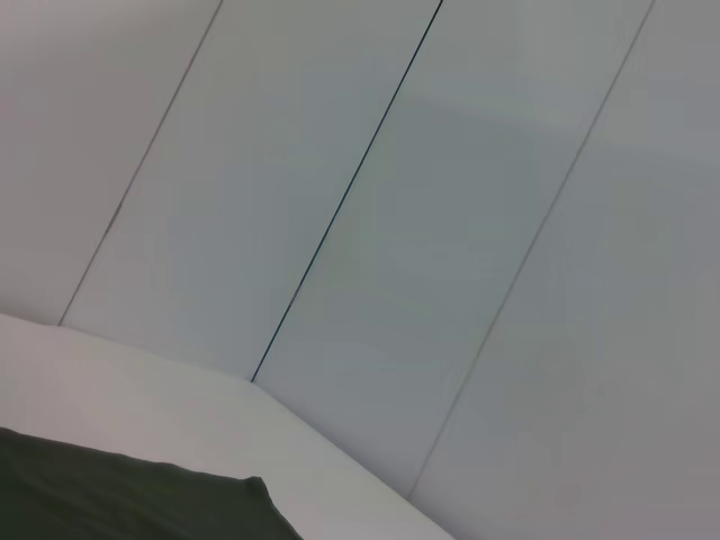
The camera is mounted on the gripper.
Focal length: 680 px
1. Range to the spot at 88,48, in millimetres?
~912 millimetres
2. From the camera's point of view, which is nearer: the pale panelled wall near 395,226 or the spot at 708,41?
The spot at 708,41
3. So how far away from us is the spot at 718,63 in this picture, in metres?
~0.986 metres
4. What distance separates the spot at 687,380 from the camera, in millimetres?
~883 millimetres
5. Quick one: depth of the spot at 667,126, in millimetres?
~1003 millimetres
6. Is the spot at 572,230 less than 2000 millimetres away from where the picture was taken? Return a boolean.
True
